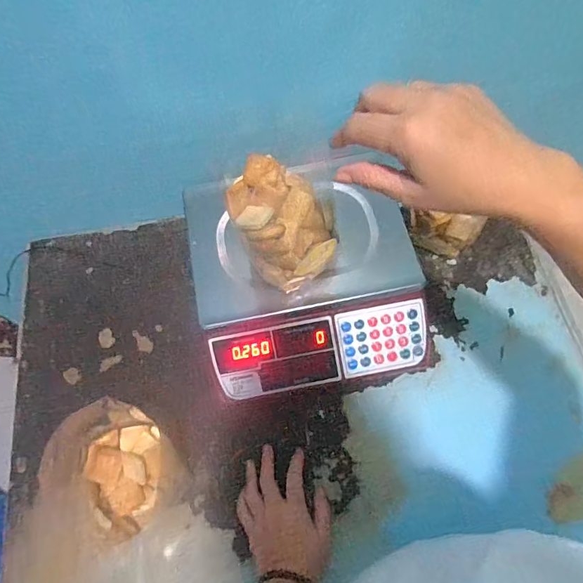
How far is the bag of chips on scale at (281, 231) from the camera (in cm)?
50.2
